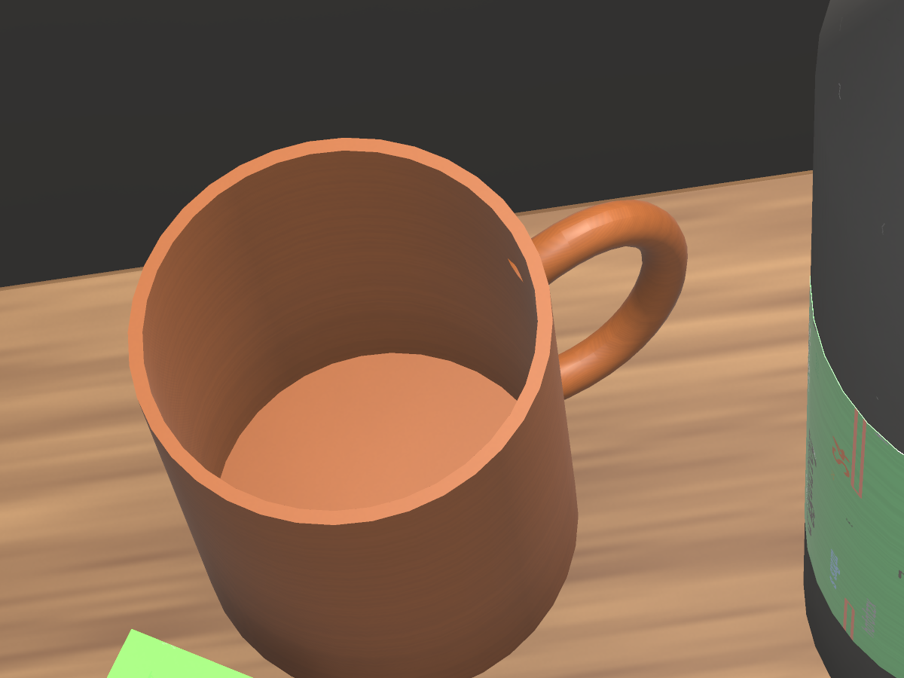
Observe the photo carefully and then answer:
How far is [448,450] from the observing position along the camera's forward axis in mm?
805

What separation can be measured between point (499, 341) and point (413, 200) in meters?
0.056

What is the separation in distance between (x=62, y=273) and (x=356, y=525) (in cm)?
62.1

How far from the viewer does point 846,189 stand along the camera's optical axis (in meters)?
0.571

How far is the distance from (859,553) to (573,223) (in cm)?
9.3

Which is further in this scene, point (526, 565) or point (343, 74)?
point (343, 74)

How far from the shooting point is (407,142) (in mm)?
1240

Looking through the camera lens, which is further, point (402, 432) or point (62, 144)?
point (62, 144)

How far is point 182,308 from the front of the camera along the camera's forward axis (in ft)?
2.433

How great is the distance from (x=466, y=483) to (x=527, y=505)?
4.0 cm

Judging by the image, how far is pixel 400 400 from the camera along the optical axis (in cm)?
81.2

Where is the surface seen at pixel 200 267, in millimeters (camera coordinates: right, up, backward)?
(-53, 15, -739)

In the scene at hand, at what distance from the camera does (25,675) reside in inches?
31.30

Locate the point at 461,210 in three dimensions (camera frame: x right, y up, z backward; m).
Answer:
(0.002, 0.027, -0.734)

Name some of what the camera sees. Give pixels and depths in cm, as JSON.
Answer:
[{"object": "mug", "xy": [375, 393], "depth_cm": 81.3}]

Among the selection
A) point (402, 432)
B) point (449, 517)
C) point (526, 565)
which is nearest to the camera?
point (449, 517)

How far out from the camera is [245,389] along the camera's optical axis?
2.622 ft

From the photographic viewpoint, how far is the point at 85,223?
126.5 centimetres
